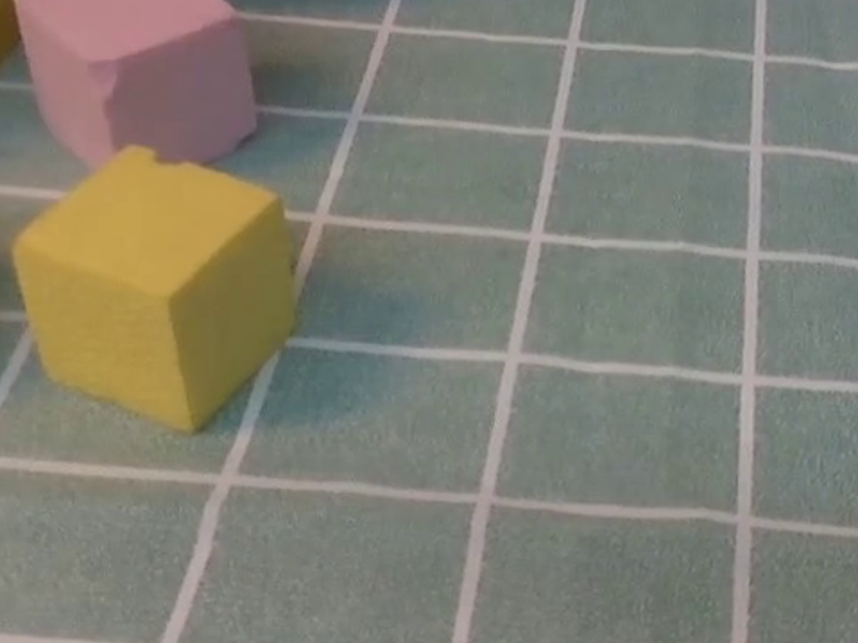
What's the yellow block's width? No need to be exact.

53 mm

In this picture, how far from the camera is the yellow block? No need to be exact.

292 mm

